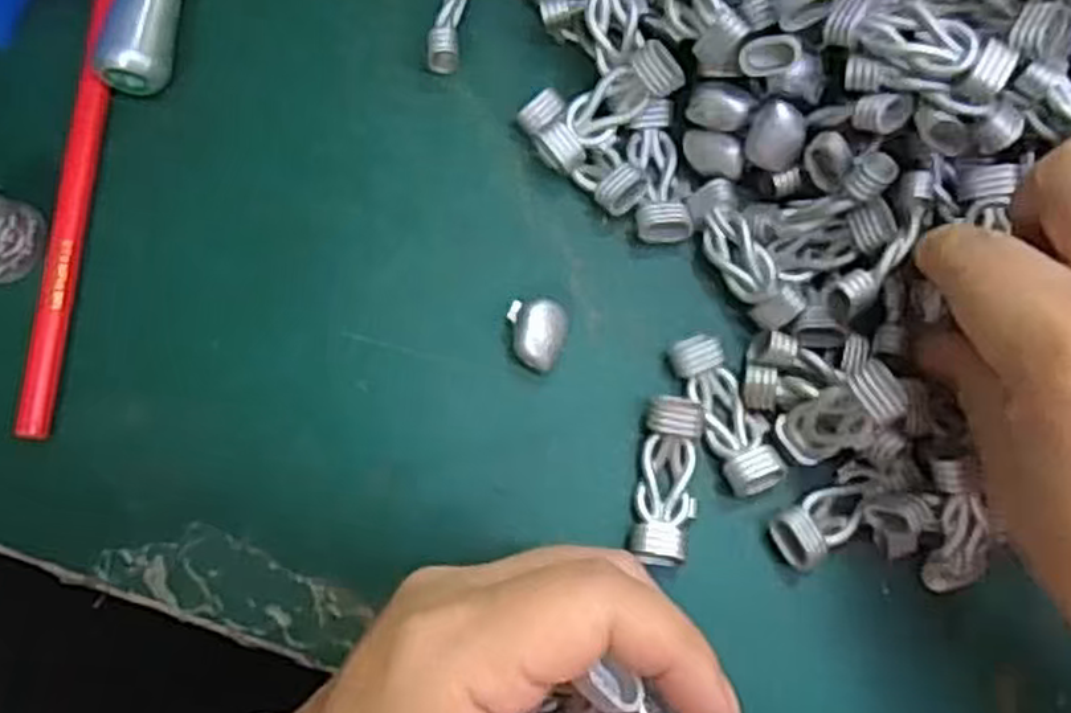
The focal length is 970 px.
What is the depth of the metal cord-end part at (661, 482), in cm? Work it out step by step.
Edge pixels: (674, 395), (658, 569)
Real size: about 4.9 cm
Size in pixels = sqrt((674 - 658)^2 + (569 - 395)^2) = 175 px
Depth = focal length * real size / size in pixels = 970 * 4.9 / 175 = 27.2 cm
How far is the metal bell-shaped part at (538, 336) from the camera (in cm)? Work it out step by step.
Edge pixels: (538, 298), (538, 375)
Real size: about 2.2 cm
Size in pixels = 375 - 298 = 77 px
Depth = focal length * real size / size in pixels = 970 * 2.2 / 77 = 27.7 cm
